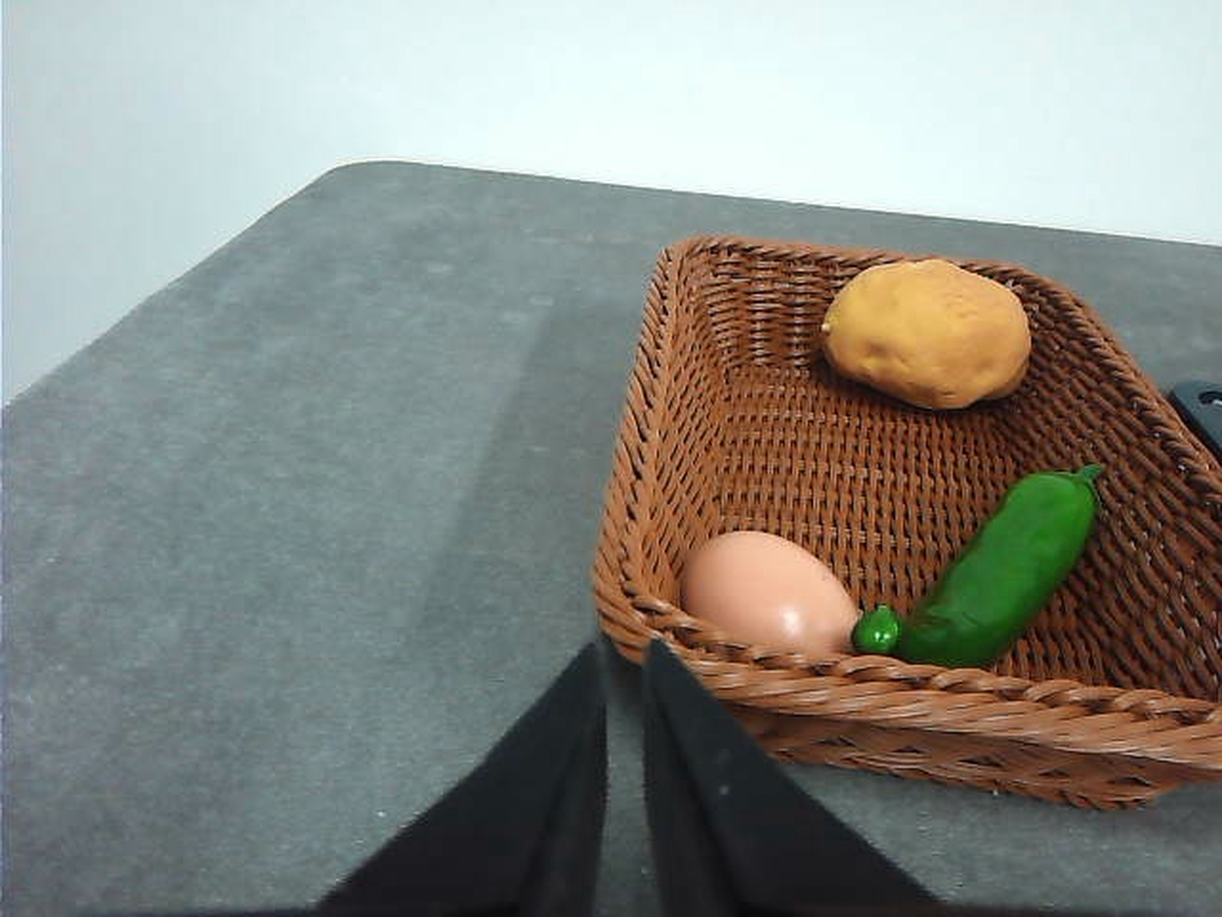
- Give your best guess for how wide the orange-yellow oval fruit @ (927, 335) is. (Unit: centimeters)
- approximately 6.2 centimeters
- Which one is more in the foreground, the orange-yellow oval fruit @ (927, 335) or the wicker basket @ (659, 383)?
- the wicker basket
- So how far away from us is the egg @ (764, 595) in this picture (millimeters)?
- approximately 239 millimeters
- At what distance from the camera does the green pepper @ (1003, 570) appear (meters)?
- approximately 0.269 meters
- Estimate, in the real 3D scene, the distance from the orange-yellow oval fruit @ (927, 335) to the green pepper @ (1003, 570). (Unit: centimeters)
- approximately 13.1 centimeters
